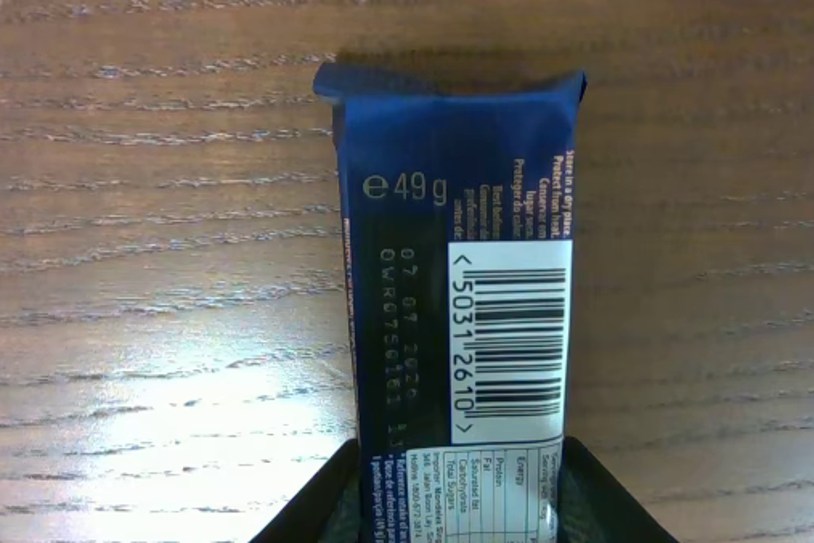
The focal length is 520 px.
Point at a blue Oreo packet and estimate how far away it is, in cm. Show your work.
Location: (453, 161)
Opposite edges: (350, 320), (569, 328)
Apparent size = sqrt((569 - 350)^2 + (328 - 320)^2) = 219 px
True size ≈ 3.3 cm
Depth = focal length * true size / apparent size = 520 * 3.3 / 219 = 7.8 cm
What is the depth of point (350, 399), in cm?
9.4
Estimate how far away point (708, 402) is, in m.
0.10
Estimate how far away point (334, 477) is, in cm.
7.6
